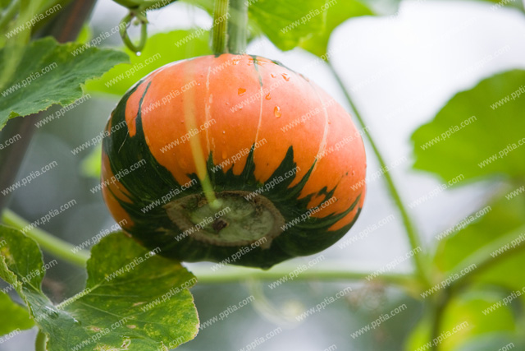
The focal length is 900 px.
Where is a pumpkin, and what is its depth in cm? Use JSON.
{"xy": [237, 157], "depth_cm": 44.5}
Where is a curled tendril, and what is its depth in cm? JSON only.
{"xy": [143, 30], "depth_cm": 49.3}
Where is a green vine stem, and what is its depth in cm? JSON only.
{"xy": [390, 188], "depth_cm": 65.3}
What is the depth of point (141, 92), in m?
0.46
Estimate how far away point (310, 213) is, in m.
0.47
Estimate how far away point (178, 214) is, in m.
0.49
